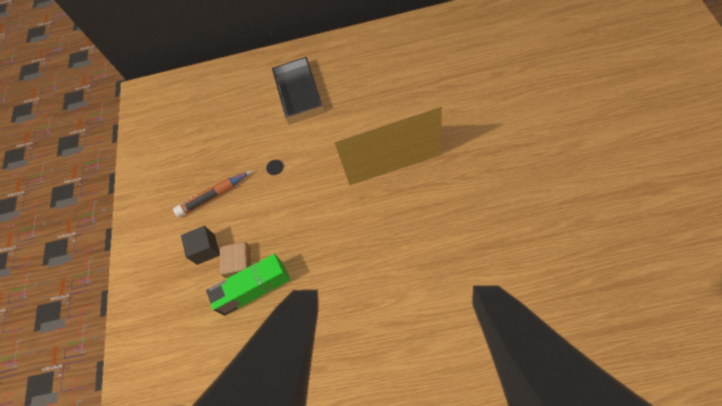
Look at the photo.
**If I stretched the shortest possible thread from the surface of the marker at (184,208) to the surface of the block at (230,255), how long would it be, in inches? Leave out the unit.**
3

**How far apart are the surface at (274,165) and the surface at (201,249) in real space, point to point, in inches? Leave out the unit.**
5

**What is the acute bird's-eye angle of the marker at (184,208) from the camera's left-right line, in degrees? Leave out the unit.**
30

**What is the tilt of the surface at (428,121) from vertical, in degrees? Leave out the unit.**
0

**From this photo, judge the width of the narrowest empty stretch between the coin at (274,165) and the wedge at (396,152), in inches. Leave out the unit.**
3

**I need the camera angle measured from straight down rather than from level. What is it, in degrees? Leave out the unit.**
26

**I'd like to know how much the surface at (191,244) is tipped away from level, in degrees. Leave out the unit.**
0

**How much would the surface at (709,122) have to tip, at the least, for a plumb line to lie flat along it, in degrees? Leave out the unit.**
90

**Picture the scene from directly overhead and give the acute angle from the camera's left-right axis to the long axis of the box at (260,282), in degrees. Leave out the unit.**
28

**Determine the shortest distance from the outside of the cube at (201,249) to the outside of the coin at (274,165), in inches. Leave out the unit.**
4

